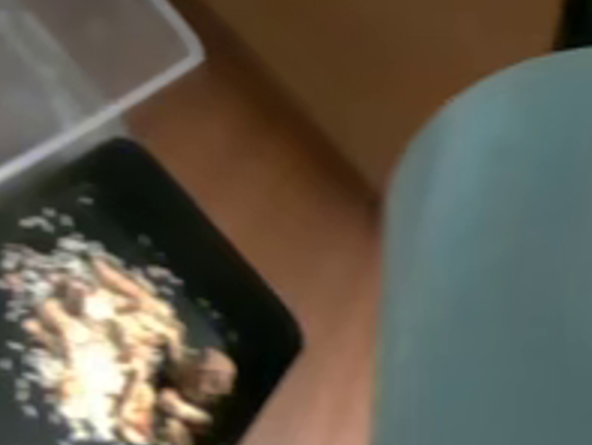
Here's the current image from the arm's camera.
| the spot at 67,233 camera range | 63.5 centimeters. |
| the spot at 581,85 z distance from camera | 10.6 centimeters. |
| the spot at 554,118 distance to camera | 10.5 centimeters. |
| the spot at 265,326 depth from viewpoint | 68.6 centimeters. |
